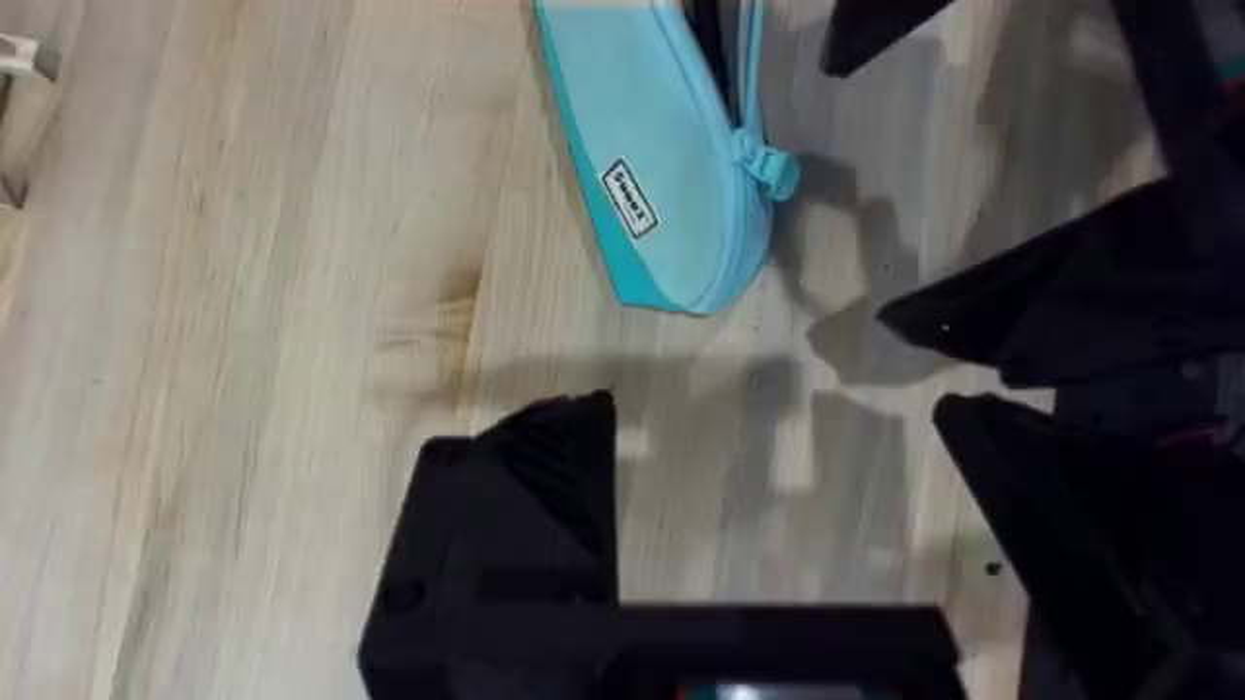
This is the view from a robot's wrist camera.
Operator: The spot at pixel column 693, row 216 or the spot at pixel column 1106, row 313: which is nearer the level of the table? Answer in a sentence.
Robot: Of the spot at pixel column 693, row 216 and the spot at pixel column 1106, row 313, the spot at pixel column 693, row 216 is lower.
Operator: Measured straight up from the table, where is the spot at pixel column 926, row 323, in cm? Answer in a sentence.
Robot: Relative to the table, the height of the spot at pixel column 926, row 323 is 11.8 cm.
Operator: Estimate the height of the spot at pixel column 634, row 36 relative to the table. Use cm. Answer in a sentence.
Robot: The spot at pixel column 634, row 36 is 8.1 cm above the table.
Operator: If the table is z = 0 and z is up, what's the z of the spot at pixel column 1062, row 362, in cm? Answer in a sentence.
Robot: Measured up from the table, the spot at pixel column 1062, row 362 is at 16.2 cm.
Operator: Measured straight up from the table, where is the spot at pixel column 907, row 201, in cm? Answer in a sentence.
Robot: The spot at pixel column 907, row 201 is 0.0 cm above the table.
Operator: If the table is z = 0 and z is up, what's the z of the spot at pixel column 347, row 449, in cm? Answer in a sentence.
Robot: Relative to the table, the height of the spot at pixel column 347, row 449 is 0.0 cm.
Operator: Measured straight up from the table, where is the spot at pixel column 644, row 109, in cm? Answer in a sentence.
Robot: Relative to the table, the height of the spot at pixel column 644, row 109 is 7.2 cm.
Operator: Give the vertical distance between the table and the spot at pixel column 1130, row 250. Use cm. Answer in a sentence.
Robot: The spot at pixel column 1130, row 250 is 18.0 cm above the table.
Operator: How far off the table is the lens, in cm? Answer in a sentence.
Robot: The camera is 34.8 cm above the table.
